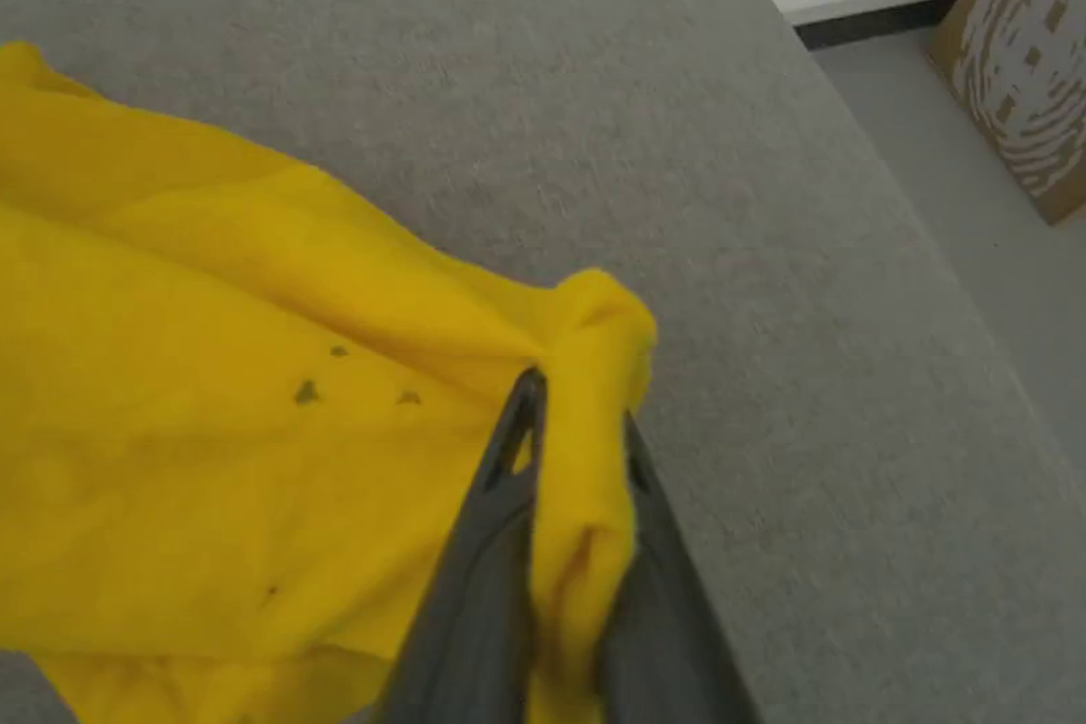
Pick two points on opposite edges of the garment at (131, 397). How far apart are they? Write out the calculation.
Physical size ≈ 13.3 cm
Opposite edges: (36, 660), (227, 133)
Apparent size = √((227 - 36)² + (660 - 133)²) = 561 px
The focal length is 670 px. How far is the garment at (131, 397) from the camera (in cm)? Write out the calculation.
Distance = focal length · physical size / apparent size = 670 · 13.3 / 561 = 15.9 cm
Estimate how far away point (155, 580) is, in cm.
13.9
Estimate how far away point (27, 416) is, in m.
0.146
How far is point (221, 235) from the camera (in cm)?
16.5
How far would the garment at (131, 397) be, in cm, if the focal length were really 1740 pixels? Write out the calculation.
Distance = focal length · physical size / apparent size = 1740 · 13.3 / 561 = 41.3 cm
